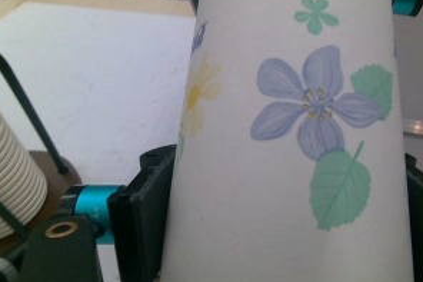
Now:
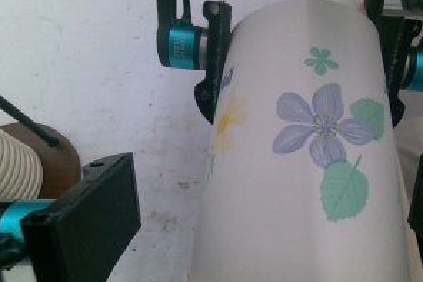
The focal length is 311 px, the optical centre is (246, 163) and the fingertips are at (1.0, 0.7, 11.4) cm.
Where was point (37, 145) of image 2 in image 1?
[49, 170]
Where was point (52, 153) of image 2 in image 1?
[58, 179]
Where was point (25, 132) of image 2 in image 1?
[44, 157]
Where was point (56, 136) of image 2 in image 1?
[67, 166]
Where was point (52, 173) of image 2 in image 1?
[53, 197]
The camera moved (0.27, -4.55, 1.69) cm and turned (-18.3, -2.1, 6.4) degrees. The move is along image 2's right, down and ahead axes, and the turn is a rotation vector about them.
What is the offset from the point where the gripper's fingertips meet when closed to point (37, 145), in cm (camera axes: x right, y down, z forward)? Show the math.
In image 1: (49, 170)
Lens distortion: small
With the camera's turn undone = (49, 170) rotated by (18.3, 2.1, -6.4) degrees = (55, 91)
Parallax in y = 91 - 145 = -54 px
Pixels from centre = 91 - 163 = -72 px
Depth = (focal length * move down - pixels from centre * move ahead) / parallax = (311 * (-4.55) - (-72) * 1.69) / (-54) = (-1415.05 - (-121.68)) / (-54) = -1293.37 / (-54) = 24.0 cm
Right of the camera = (x - centre x) * depth / focal length = (37 - 246) * 24.0 / 311 = -16.1 cm
Down from the camera = (y - centre y) * depth / focal length = (145 - 163) * 24.0 / 311 = -1.4 cm
Offset = (right, down, depth) - fingertips = (-16.1, -1.4, 24.0) - (1.0, 0.7, 11.4) = (-17.1, -2.1, 12.6) cm
If I closed now, would that point be between the fingertips? no
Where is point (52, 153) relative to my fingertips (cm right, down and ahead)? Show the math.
In image 1: (58, 179)
Lens distortion: small
With the camera's turn undone = (58, 179) rotated by (18.3, 2.1, -6.4) degrees = (66, 99)
Parallax in y = 99 - 153 = -54 px
Pixels from centre = 99 - 163 = -64 px
Depth = (focal length * move down - pixels from centre * move ahead) / parallax = (311 * (-4.55) - (-64) * 1.69) / (-54) = (-1415.05 - (-108.16)) / (-54) = -1306.89 / (-54) = 24.2 cm
Right of the camera: about -15.2 cm
Down from the camera: about -0.7 cm
Offset = (right, down, depth) - fingertips = (-15.2, -0.7, 24.2) - (1.0, 0.7, 11.4) = (-16.2, -1.4, 12.8) cm
If I closed now, would that point be between the fingertips? no
